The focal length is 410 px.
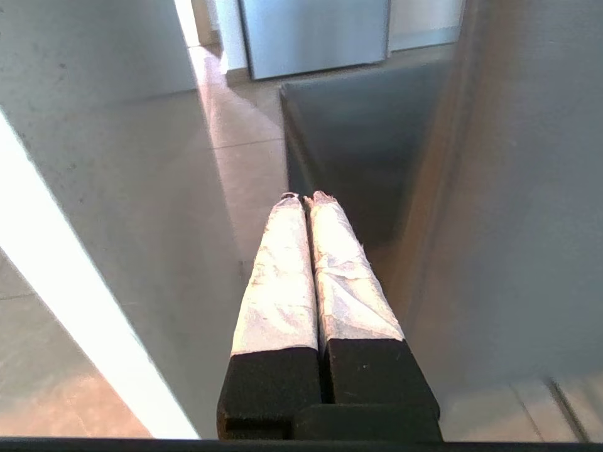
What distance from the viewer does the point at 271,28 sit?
5.706ft

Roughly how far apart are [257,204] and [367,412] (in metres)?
1.234

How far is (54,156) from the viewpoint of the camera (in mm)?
179

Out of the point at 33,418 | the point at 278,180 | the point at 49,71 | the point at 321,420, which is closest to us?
the point at 321,420

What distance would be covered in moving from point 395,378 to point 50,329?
3.586 feet

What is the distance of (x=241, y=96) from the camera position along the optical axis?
184.1 centimetres

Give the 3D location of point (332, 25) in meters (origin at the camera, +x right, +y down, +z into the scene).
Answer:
(0.130, -0.861, 1.776)

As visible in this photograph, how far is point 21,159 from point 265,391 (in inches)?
5.86

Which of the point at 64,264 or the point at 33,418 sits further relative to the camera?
the point at 33,418

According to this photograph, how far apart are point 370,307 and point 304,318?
0.014m

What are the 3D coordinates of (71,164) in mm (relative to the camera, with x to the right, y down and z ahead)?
(-114, -31, 195)

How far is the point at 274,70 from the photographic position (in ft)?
6.146

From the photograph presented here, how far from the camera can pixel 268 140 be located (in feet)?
5.152

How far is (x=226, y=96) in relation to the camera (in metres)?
1.851

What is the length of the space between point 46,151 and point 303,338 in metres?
0.157

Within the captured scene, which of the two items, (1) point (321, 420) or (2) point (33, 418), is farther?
(2) point (33, 418)

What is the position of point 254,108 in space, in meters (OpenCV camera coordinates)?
(-0.207, -0.504, 1.758)

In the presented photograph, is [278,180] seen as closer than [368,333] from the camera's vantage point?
No

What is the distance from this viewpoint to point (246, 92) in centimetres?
186.9

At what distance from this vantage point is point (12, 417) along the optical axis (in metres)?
0.774

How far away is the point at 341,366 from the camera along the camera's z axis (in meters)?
0.074

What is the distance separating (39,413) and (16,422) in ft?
0.146

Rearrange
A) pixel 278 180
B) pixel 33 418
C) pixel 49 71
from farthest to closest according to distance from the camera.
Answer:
pixel 278 180
pixel 33 418
pixel 49 71
